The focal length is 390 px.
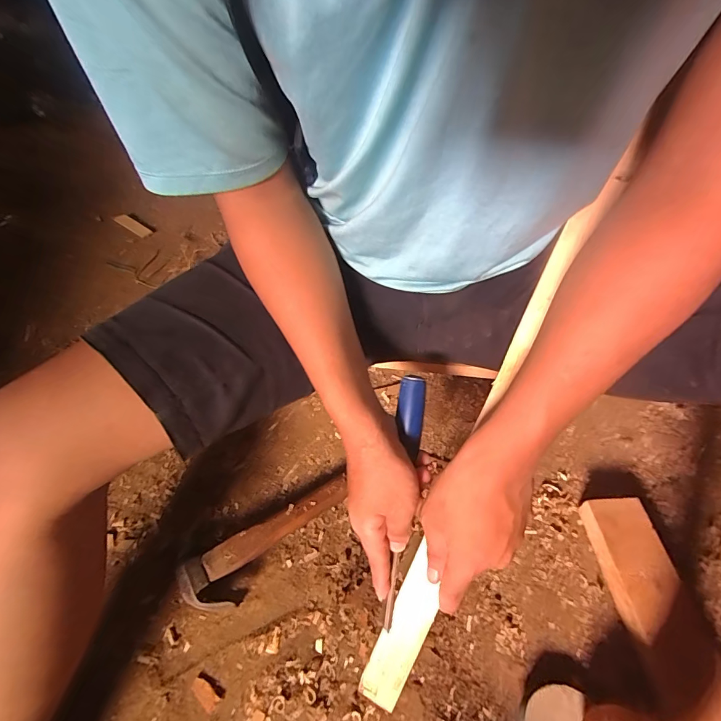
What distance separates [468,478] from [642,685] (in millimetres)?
287

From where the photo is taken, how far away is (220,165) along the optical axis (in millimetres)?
261

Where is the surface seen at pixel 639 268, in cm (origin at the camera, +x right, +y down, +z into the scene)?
(15.7, -5.3, 22.9)

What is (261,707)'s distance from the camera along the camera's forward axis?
36.3 centimetres

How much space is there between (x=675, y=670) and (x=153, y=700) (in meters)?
0.481

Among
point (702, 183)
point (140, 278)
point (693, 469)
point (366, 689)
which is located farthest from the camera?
point (140, 278)

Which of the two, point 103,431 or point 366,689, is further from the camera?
point 366,689

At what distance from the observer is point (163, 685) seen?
14.59 inches

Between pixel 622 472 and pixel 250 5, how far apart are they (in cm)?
59.0

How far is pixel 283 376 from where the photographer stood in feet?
1.180

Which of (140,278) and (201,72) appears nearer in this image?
(201,72)

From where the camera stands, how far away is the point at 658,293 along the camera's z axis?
0.226m

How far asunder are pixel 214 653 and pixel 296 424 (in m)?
0.262

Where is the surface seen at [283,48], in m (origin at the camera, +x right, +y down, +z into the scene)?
(-0.041, -0.161, 0.193)

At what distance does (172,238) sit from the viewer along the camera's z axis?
0.814 meters

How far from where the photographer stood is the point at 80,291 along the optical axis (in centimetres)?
71.2

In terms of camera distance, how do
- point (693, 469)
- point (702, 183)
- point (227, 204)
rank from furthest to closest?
point (693, 469) > point (227, 204) > point (702, 183)

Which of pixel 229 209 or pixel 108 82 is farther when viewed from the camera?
pixel 229 209

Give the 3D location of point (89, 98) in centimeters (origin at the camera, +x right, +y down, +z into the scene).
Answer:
(-112.5, -108.4, 150.9)

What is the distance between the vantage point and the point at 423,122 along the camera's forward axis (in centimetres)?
22.1

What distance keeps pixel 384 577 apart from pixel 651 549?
0.950 feet

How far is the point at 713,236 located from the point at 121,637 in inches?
22.25

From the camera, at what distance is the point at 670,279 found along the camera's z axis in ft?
0.730
